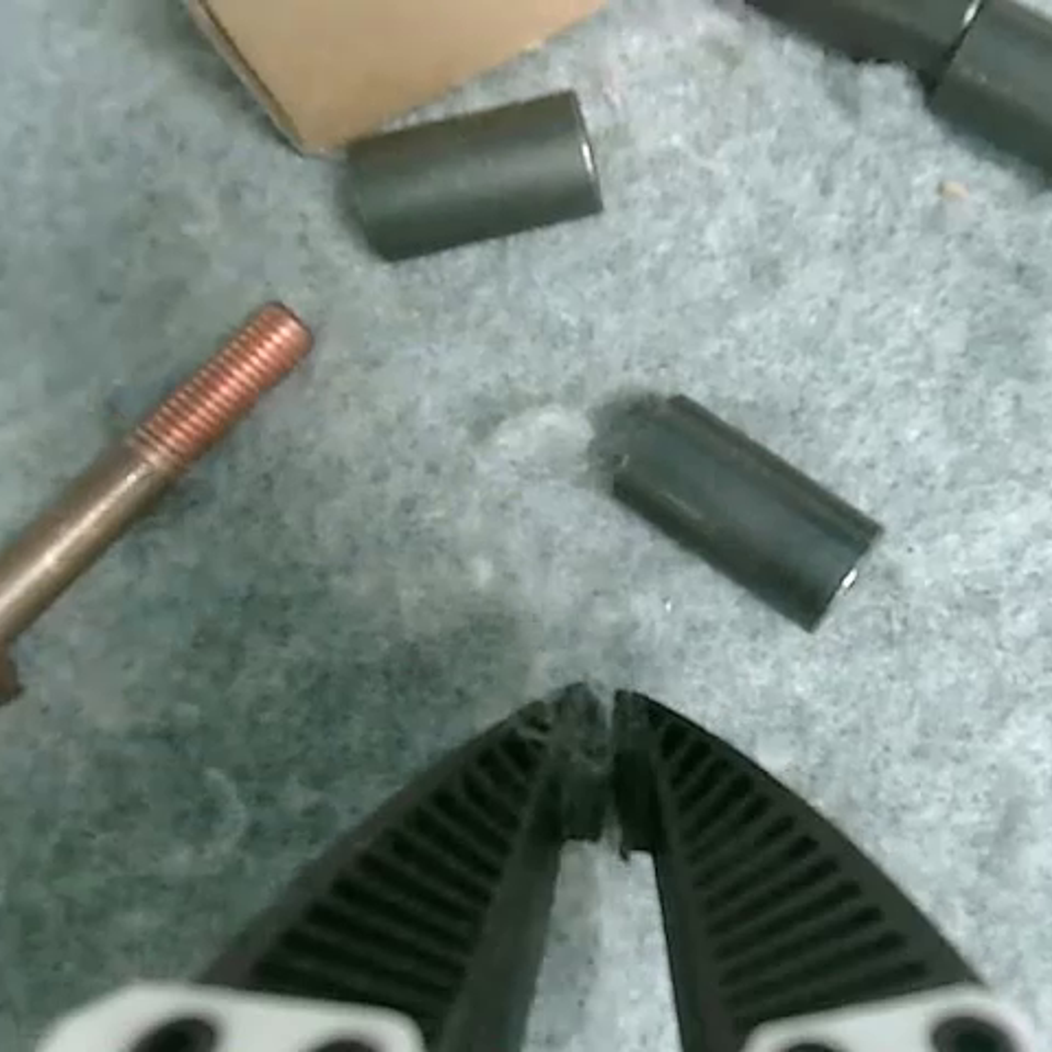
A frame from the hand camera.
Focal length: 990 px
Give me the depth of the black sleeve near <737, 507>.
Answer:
Maybe 131 mm.
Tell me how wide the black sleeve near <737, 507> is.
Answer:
Maybe 17 mm.
